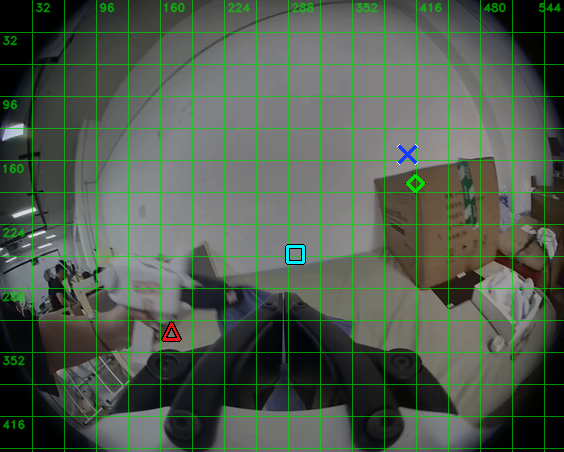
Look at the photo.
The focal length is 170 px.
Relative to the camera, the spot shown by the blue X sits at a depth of 0.882 meters.
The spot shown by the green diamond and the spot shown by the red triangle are 1.346 meters apart.
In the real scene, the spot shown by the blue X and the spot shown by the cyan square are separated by 1.137 meters, point to point.
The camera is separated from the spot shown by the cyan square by 1.282 meters.
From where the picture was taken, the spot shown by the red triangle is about 0.680 meters away.
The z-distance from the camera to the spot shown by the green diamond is 0.455 meters.
